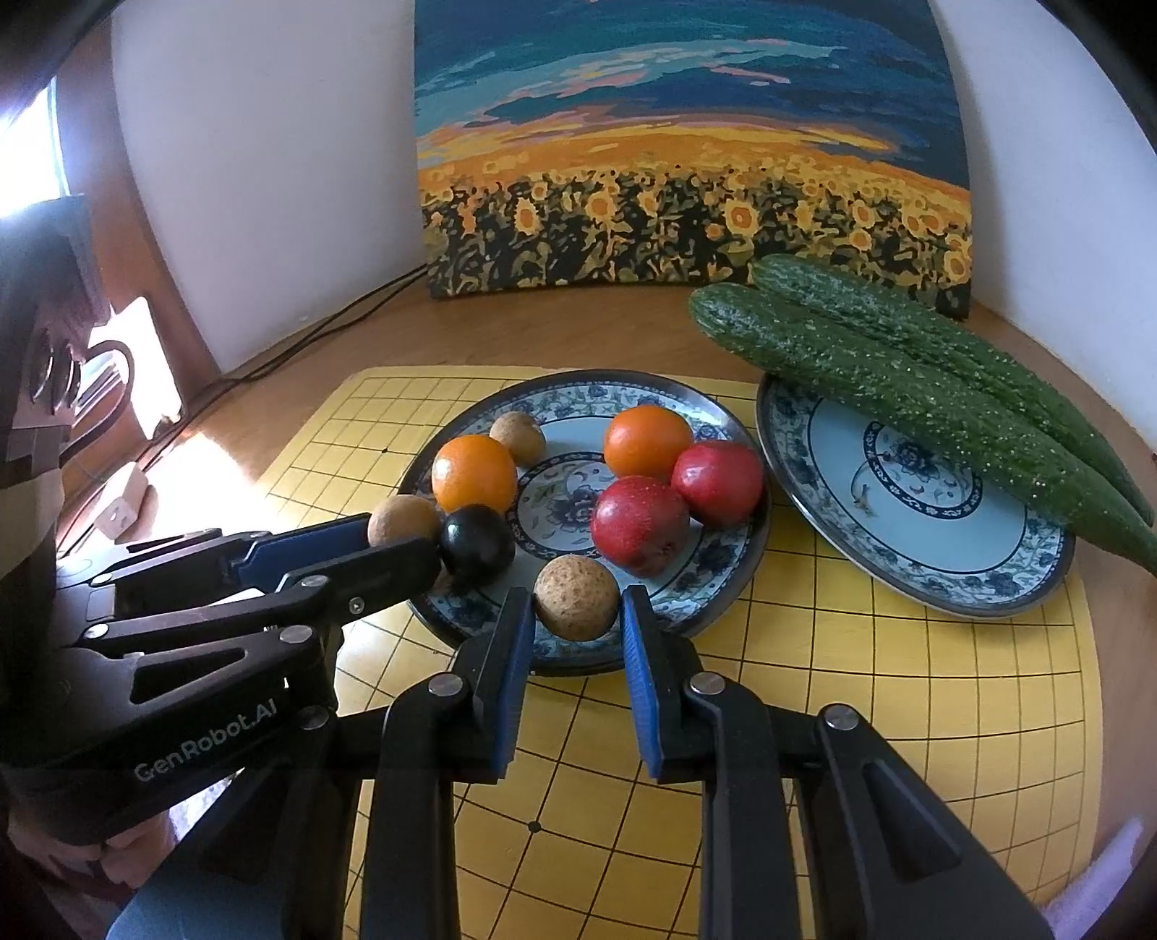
Reading the photo row by row from the bottom, which of the round tan speckled fruit @ (576, 592) or the sunflower painting would you reach first?
[1] the sunflower painting [2] the round tan speckled fruit
Answer: [2]
Someone ordered these by distance from the lens, farthest first: the round tan speckled fruit @ (576, 592), then the sunflower painting. Is that correct or wrong?
[1] wrong [2] correct
Answer: [1]
